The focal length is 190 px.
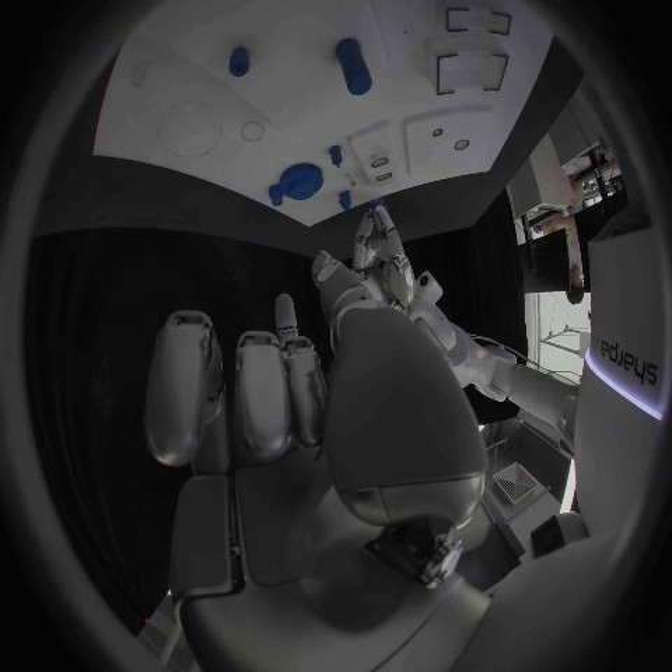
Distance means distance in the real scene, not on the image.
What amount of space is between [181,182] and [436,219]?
1.953ft

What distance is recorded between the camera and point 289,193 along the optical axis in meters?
0.234

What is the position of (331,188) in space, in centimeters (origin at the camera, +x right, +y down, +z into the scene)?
(-0.2, -19.3, 27.3)

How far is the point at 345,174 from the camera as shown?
0.243 meters

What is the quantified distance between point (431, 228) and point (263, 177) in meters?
0.556

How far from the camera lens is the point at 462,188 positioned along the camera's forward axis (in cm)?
29.7

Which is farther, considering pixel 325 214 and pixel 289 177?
pixel 325 214

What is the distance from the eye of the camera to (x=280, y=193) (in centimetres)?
23.4

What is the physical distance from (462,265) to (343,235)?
1319 mm

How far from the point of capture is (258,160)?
174 millimetres

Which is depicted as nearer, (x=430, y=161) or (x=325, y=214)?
(x=430, y=161)

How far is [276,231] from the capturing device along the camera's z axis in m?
0.384

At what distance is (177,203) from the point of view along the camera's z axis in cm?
18.3

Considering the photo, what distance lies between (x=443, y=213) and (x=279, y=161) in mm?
458

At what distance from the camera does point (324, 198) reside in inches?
11.75

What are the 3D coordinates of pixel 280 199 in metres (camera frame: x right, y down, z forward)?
(-0.075, -0.157, 0.238)

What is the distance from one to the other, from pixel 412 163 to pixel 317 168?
0.140 m

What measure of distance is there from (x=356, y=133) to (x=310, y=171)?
71mm

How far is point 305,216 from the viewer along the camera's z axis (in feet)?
1.144

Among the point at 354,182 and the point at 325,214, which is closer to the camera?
the point at 354,182

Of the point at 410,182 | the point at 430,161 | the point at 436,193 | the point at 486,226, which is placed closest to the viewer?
the point at 430,161

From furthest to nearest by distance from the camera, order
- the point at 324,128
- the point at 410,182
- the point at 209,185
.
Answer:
the point at 410,182 > the point at 209,185 > the point at 324,128

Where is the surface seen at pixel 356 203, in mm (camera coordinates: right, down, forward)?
(48, -211, 340)
